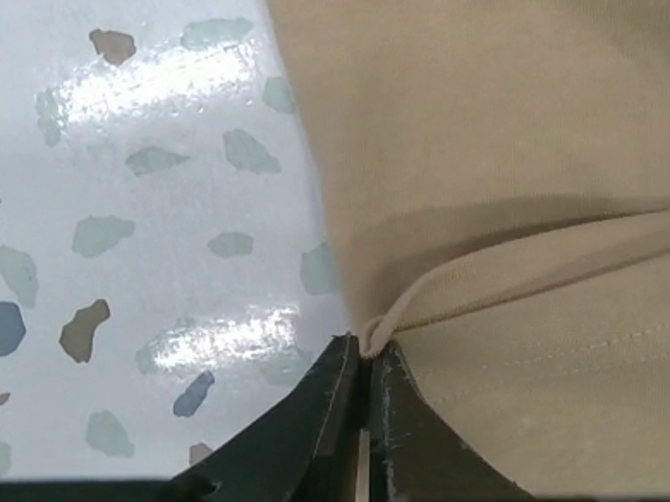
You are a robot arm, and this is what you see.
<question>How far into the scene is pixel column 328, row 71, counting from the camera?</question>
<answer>about 6.3 inches</answer>
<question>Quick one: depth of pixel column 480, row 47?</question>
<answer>about 6.0 inches</answer>
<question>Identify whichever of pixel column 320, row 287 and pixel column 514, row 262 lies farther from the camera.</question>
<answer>pixel column 320, row 287</answer>
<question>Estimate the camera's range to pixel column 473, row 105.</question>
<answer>about 6.2 inches</answer>
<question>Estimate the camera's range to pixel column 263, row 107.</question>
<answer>about 6.6 inches</answer>
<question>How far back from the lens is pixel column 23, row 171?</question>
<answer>about 7.0 inches</answer>
